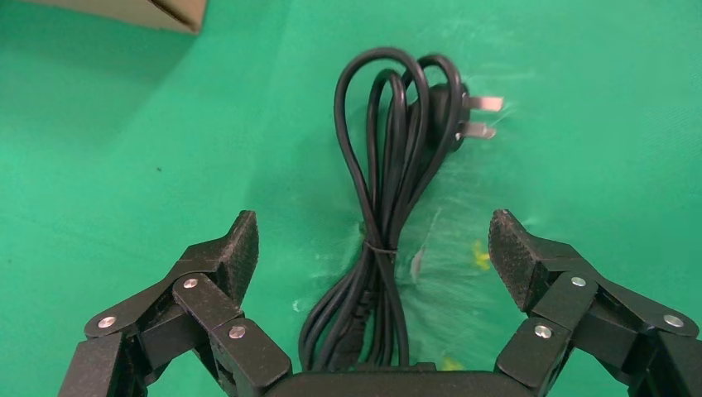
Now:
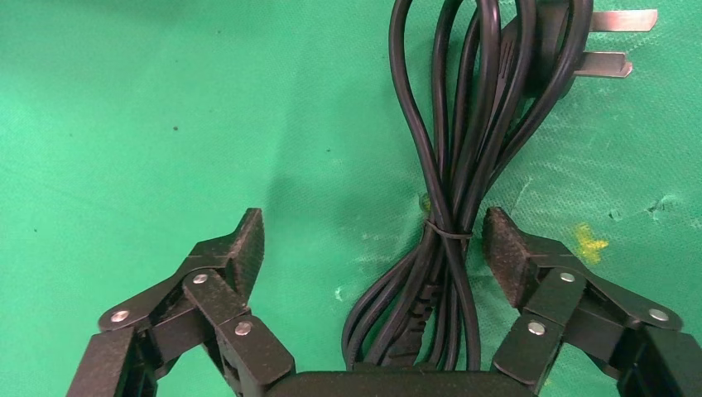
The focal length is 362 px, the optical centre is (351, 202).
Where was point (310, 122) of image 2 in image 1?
[273, 166]
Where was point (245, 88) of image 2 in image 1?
[221, 137]
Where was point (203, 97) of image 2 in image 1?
[184, 143]
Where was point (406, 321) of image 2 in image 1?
[349, 322]
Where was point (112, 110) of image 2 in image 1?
[101, 152]
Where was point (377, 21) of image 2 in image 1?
[326, 91]
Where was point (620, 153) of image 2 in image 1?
[498, 190]
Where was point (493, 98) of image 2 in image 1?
[406, 150]
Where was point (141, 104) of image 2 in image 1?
[128, 148]
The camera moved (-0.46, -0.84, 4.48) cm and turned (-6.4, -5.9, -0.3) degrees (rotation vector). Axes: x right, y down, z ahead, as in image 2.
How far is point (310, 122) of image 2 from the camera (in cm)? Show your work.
In image 1: (273, 166)
Lens distortion: small
With the camera's turn undone = (273, 166) rotated by (6.4, 5.9, 0.3) degrees = (311, 125)
Parallax in y = 125 - 122 = 3 px, too small to triangulate
Depth by eye ≈ 17.4 cm
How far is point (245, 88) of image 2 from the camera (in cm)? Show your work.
In image 1: (221, 137)
Lens distortion: small
With the camera's turn undone = (221, 137) rotated by (6.4, 5.9, 0.3) degrees = (259, 96)
Parallax in x = 259 - 245 = 14 px
Pixels from centre = 259 - 351 = -92 px
Depth = (focal length * move right - pixels from centre * move ahead) / parallax = (362 * (-0.46) - (-92) * 4.48) / 14 = (-166.52 - (-412.16)) / 14 = 245.64 / 14 = 17.5 cm
